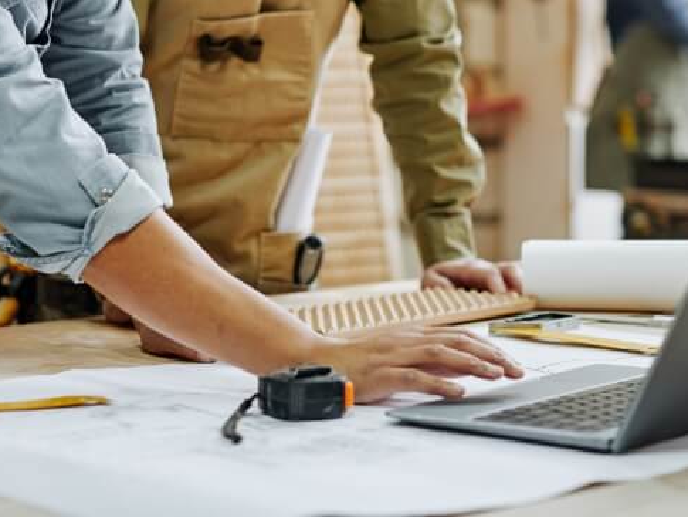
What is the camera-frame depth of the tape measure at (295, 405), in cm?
114.8
